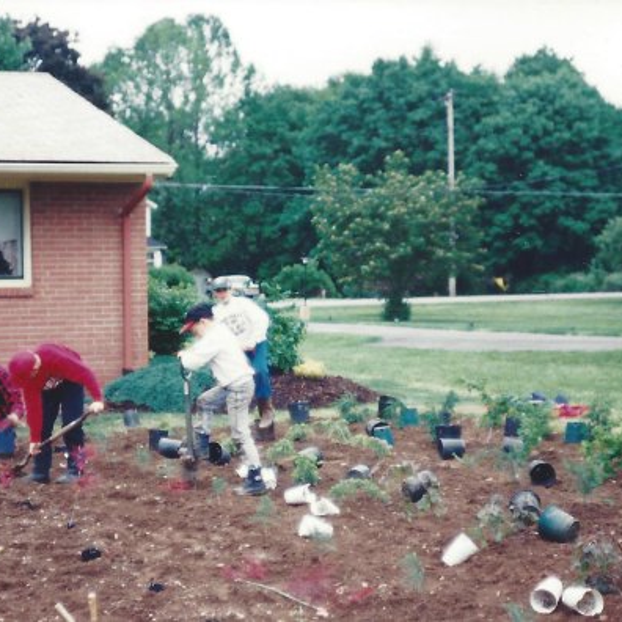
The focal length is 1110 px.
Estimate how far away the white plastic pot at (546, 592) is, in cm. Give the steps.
Endpoints: (546, 576), (546, 614)
Real size ≈ 18.5 cm
Apparent size = 614 - 576 = 38 px
Distance = focal length · real size / apparent size = 1110 · 18.5 / 38 = 540.4 cm
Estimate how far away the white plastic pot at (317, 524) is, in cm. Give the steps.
Endpoints: (297, 526), (333, 526)
Real size ≈ 21.9 cm
Apparent size = 333 - 297 = 36 px
Distance = focal length · real size / apparent size = 1110 · 21.9 / 36 = 675.2 cm
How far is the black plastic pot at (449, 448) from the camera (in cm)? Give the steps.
Endpoints: (437, 448), (465, 448)
Real size ≈ 23.1 cm
Apparent size = 465 - 437 = 28 px
Distance = focal length · real size / apparent size = 1110 · 23.1 / 28 = 915.8 cm
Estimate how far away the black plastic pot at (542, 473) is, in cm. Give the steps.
Endpoints: (528, 474), (556, 474)
Real size ≈ 20.6 cm
Apparent size = 556 - 528 = 28 px
Distance = focal length · real size / apparent size = 1110 · 20.6 / 28 = 816.6 cm
